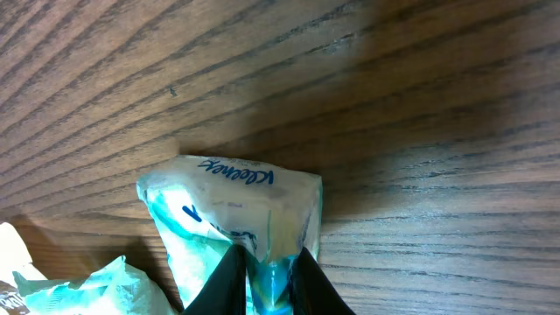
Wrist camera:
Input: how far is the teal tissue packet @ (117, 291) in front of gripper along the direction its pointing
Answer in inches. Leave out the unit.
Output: 0.6
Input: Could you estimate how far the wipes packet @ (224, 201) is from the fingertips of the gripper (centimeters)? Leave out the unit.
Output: 2.9
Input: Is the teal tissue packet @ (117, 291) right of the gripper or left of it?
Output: left
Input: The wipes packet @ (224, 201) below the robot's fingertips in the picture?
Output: no
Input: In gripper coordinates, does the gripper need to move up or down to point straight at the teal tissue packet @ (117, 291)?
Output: down
